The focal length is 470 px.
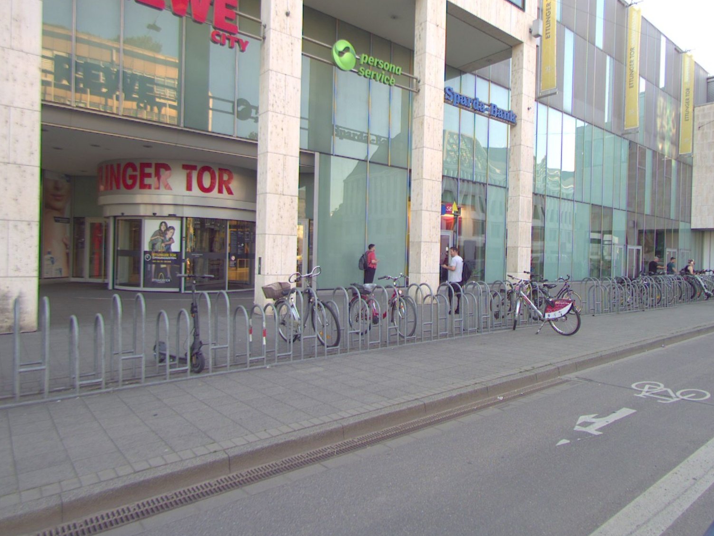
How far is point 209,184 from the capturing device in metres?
15.5

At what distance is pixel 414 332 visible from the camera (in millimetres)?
7908

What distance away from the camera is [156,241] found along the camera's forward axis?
15600 mm

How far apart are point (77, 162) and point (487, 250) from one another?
644 inches

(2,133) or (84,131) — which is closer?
(2,133)

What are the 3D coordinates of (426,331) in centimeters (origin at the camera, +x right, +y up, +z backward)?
(138, -121, -938)

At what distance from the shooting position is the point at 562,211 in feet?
82.3

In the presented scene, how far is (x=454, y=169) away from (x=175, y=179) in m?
10.9

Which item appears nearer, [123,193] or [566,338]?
[566,338]

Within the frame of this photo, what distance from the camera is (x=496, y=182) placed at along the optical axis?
21346mm

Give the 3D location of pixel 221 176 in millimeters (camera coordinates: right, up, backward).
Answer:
(-4438, 2883, -15652)

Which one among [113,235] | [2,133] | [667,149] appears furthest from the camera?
[667,149]

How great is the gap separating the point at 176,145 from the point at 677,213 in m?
37.2

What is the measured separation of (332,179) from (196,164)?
4.39 meters

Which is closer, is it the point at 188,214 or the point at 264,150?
the point at 264,150

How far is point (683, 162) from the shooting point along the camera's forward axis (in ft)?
126

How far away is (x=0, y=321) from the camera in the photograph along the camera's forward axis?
8.03 meters

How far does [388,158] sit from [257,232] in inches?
306

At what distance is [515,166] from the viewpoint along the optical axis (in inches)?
679

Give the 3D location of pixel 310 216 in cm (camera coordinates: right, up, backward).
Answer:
(-165, 179, -1702)

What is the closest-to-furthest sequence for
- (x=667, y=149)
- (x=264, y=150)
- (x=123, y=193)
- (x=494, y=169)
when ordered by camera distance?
(x=264, y=150)
(x=123, y=193)
(x=494, y=169)
(x=667, y=149)

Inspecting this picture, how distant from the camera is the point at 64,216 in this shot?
1924 centimetres

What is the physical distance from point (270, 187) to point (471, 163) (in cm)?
1192
